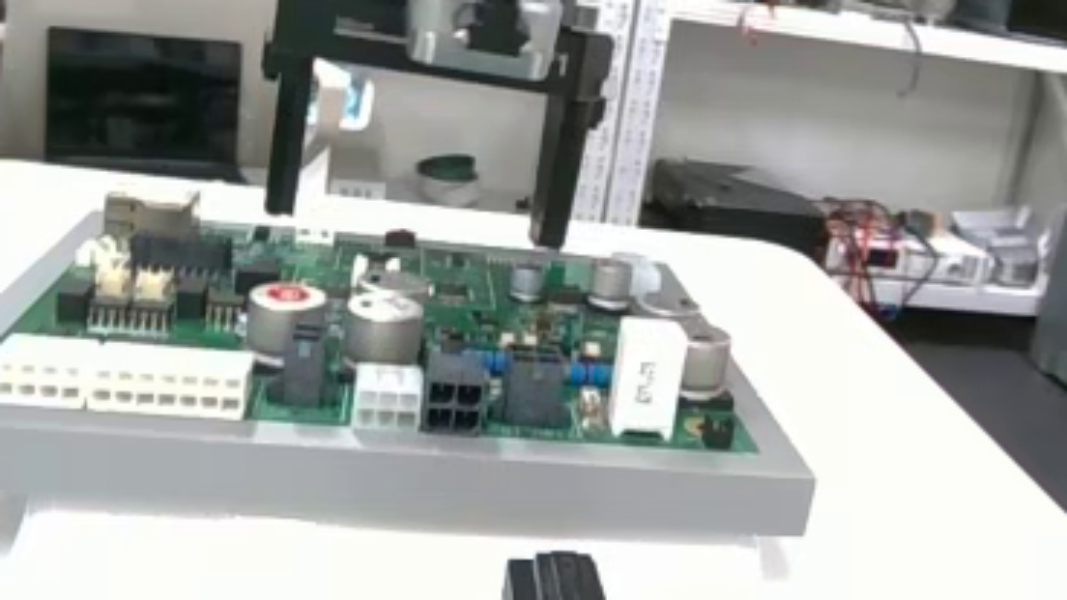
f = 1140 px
Which side of the image would the white block seen at column 648, row 363 move toward on its way to the white connector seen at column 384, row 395, the left or the right? Answer: left
Does the white block seen at column 648, row 363 stay within the width that fits between gripper fingers opened to 0.032 metres? Answer: yes
